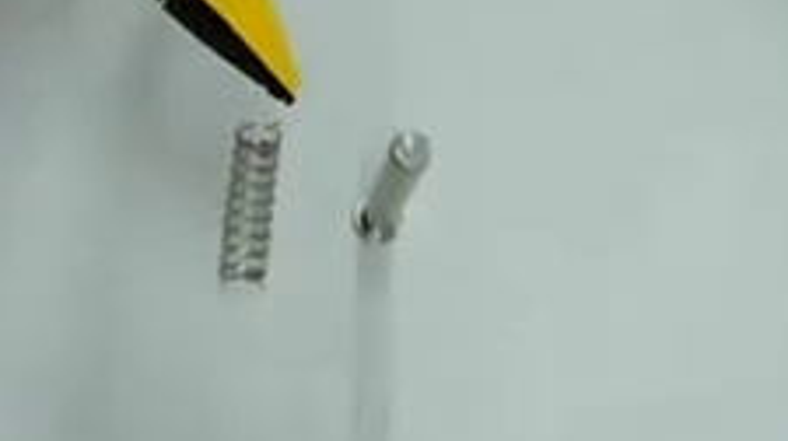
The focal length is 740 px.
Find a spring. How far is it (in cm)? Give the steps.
Location: (253, 159)
Edge pixels: (241, 280), (258, 123)
Size in the image = sqrt((258 - 241)**2 + (280 - 123)**2) = 158 px
Real size ~ 5.5 cm
Distance from the camera = focal length * real size / size in the image = 740 * 5.5 / 158 = 25.8 cm
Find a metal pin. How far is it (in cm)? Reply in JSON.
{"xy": [404, 169], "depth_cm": 19.6}
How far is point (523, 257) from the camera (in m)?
0.26
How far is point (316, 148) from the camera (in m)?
0.26
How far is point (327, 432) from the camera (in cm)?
22.6
